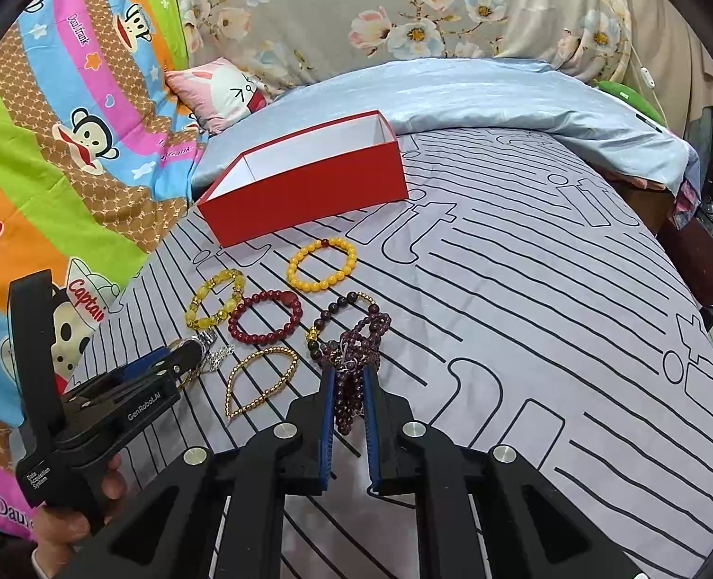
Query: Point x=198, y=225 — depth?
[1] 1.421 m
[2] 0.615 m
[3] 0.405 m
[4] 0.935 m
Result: 3
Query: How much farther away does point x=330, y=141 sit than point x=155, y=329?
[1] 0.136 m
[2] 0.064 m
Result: 1
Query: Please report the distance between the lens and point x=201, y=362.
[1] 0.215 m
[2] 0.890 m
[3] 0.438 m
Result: 1
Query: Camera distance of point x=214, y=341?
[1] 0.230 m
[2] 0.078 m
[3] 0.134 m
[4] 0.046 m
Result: 1
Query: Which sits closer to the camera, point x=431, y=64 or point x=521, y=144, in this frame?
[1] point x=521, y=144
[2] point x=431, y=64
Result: 1
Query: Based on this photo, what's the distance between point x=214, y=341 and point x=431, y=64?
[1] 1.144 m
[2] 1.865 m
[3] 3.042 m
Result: 1
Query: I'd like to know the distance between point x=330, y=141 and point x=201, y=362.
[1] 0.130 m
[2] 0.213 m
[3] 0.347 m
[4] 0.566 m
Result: 3
